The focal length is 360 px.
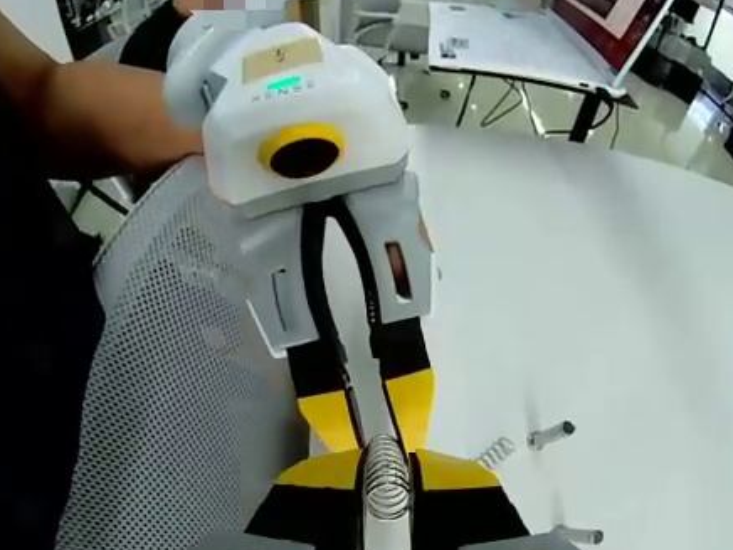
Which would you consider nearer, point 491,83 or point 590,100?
point 590,100

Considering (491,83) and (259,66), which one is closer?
(259,66)

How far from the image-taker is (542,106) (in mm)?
2126

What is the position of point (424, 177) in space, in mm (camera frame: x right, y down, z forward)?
(73, -125, 438)

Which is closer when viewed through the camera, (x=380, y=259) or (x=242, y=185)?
(x=242, y=185)

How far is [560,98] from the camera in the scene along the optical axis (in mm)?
2255

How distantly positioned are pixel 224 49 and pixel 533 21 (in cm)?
65.4

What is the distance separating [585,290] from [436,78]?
2.482 metres

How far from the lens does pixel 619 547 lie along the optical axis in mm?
179

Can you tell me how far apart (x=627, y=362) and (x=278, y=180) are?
360 millimetres

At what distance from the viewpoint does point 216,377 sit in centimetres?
22.7

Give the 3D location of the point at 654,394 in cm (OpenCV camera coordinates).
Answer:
(29.5, 11.7, 26.1)

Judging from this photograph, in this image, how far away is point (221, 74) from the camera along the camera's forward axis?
0.307ft

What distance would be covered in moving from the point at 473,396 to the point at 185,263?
24.4 cm

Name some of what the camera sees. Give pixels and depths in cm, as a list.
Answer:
- pin (550, 433): 21.6 cm

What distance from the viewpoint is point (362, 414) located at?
0.271m

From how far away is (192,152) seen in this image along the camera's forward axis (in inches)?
8.59

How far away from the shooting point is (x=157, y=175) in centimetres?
22.1
